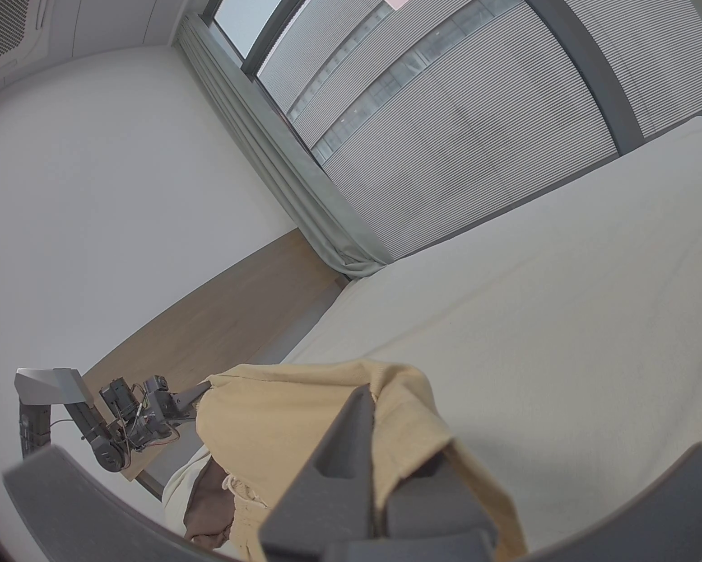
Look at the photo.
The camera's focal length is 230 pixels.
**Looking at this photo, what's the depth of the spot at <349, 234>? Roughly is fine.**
The spot at <349, 234> sits about 126 centimetres away.

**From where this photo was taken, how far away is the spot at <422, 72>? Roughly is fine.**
The spot at <422, 72> sits about 77 centimetres away.

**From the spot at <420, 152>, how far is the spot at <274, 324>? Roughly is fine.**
About 108 centimetres.

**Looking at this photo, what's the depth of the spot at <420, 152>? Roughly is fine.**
I'd estimate 97 centimetres.

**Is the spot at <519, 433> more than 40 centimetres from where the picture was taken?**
nope

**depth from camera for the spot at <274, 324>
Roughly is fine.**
I'd estimate 111 centimetres.

